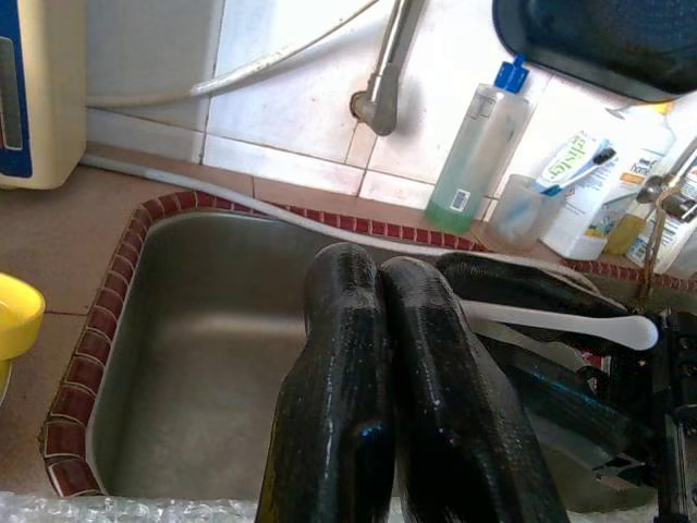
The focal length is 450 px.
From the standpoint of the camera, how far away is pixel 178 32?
16.59 inches

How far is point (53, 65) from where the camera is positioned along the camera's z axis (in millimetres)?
283

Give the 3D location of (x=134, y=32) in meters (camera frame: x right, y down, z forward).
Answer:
(-0.207, -0.217, 0.412)

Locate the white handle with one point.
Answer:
[555,318]

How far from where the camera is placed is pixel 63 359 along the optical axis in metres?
0.228

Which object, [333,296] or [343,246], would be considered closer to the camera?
[333,296]

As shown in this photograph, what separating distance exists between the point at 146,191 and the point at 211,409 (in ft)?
0.703

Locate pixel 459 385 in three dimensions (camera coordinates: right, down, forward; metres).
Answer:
(0.015, 0.017, 0.060)

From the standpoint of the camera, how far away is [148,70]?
1.414ft

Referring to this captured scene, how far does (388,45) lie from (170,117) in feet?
0.793

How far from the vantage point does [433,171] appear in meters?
0.579

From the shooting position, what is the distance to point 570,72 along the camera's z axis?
52.0 centimetres

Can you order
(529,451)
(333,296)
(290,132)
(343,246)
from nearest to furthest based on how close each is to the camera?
(529,451), (333,296), (343,246), (290,132)

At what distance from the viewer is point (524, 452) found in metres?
0.056

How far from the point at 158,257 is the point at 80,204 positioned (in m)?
0.074

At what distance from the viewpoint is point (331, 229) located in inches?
18.51

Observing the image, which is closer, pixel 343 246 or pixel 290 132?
pixel 343 246

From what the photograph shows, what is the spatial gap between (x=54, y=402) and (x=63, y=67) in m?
0.226
